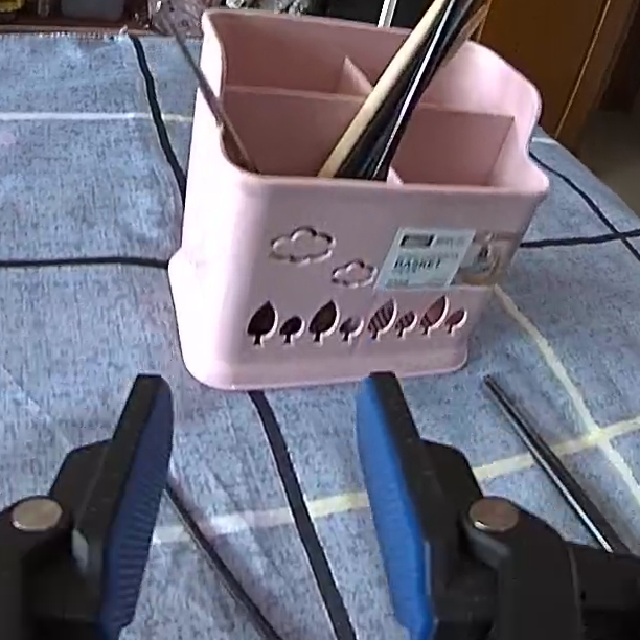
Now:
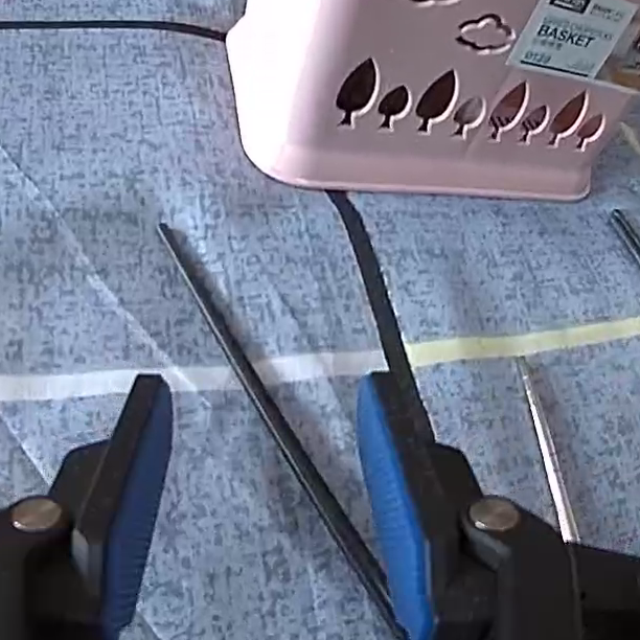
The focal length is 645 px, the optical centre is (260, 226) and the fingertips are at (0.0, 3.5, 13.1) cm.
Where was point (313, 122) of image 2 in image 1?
[233, 346]
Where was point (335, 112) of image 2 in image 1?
[248, 337]
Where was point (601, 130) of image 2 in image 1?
[466, 317]
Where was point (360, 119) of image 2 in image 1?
[267, 340]
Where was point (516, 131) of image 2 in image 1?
[391, 331]
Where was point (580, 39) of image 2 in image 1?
[431, 263]
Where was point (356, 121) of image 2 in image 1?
[264, 342]
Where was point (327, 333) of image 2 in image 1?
[248, 499]
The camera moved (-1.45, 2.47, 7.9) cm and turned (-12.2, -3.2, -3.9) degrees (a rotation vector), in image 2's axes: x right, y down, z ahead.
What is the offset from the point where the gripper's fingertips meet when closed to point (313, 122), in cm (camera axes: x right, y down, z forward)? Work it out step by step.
Same point in image 1: (233, 346)
Lens distortion: small
Without the rotation = (233, 346) rotated by (12.2, 3.2, 3.9) degrees = (266, 206)
Shift in y = 206 − 122 = 84 px
Pixels from centre = 206 − 226 = -20 px
Depth = (focal length × move down − pixels from centre × move ahead) / shift = (645 × 2.47 − (-20) × 7.9) / 84 = (1593.15 − (-158)) / 84 = 1751.15 / 84 = 20.8 cm
Right of the camera = (x − centre x) × depth / focal length = (313 − 260) × 20.8 / 645 = 1.7 cm
Down from the camera = (y − centre y) × depth / focal length = (122 − 226) × 20.8 / 645 = -3.4 cm
From the fingertips = (right, down, depth) − fingertips = (1.7, -3.4, 20.8) − (0.0, 3.5, 13.1) = (1.7, -6.9, 7.7) cm
Would the fingertips close on that exact spot? no
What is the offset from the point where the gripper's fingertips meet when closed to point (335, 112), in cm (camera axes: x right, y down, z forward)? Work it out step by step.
Same point in image 1: (248, 337)
Lens distortion: small
Without the rotation = (248, 337) rotated by (12.2, 3.2, 3.9) degrees = (281, 199)
Shift in y = 199 − 112 = 87 px
Pixels from centre = 199 − 226 = -27 px
Depth = (focal length × move down − pixels from centre × move ahead) / shift = (645 × 2.47 − (-27) × 7.9) / 87 = (1593.15 − (-213.3)) / 87 = 1806.45 / 87 = 20.8 cm
Right of the camera = (x − centre x) × depth / focal length = (335 − 260) × 20.8 / 645 = 2.4 cm
Down from the camera = (y − centre y) × depth / focal length = (112 − 226) × 20.8 / 645 = -3.7 cm
From the fingertips = (right, down, depth) − fingertips = (2.4, -3.7, 20.8) − (0.0, 3.5, 13.1) = (2.4, -7.2, 7.7) cm
Would the fingertips close on that exact spot? no
